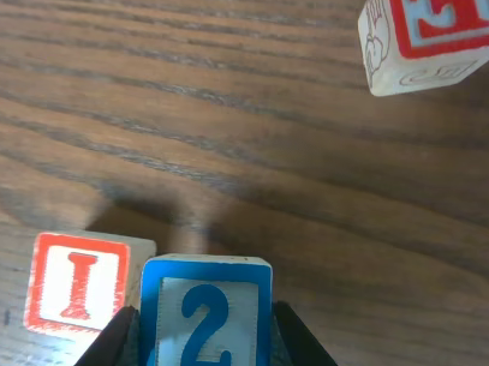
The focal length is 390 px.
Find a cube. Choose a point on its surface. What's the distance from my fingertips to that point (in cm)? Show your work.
Where the fingertips would meet: pixel (196, 336), depth ~ 9.5 cm
Cube: pixel (207, 292), depth ~ 8.5 cm
Forward = object depth - fingertip depth = 8.5 - 9.5 = -1.0 cm
Right of the fingertips ~ 0.2 cm
Down from the fingertips ~ -1.4 cm
Straight-line distance = sqrt(forward**2 + right**2 + down**2) = sqrt((-1.0)**2 + 0.2**2 + (-1.4)**2) = 1.7 cm
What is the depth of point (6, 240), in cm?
15.2
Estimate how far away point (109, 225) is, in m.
0.146
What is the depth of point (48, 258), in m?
0.116
